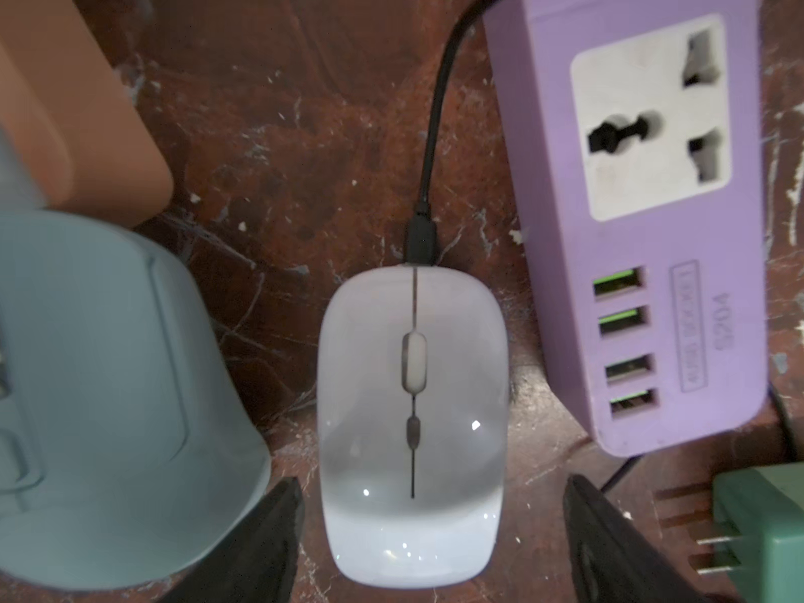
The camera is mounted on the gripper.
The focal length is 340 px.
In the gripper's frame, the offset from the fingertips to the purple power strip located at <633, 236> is 1.9 inches to the right, 2.5 inches up and 0.7 inches forward.
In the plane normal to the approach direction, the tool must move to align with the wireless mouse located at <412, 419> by 0.2 inches to the left and 0.7 inches up.
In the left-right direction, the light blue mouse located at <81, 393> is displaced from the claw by 2.7 inches to the left.
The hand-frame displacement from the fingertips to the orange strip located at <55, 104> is 3.3 inches to the left, 3.6 inches up and 0.9 inches forward.
